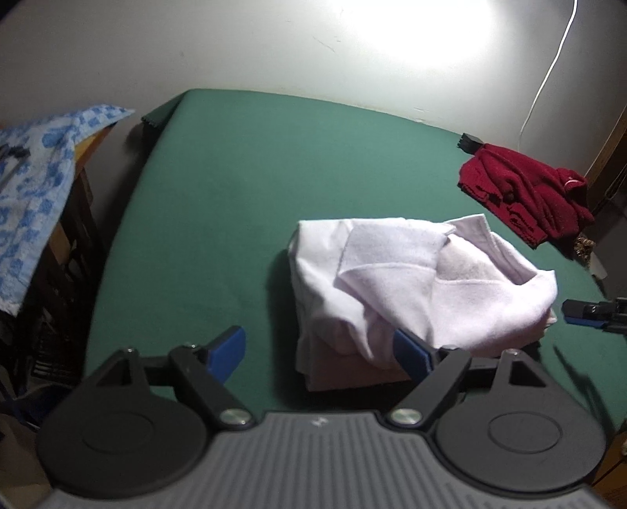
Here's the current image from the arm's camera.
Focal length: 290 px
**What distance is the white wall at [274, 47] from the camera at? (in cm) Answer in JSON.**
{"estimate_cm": 47}

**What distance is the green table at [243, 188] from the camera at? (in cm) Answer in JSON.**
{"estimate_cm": 30}

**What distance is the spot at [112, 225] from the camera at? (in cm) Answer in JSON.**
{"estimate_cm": 66}

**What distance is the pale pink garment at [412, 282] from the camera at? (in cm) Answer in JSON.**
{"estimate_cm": 19}

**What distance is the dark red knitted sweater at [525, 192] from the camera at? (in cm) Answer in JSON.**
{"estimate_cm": 46}

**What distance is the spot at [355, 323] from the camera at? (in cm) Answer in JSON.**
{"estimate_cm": 17}

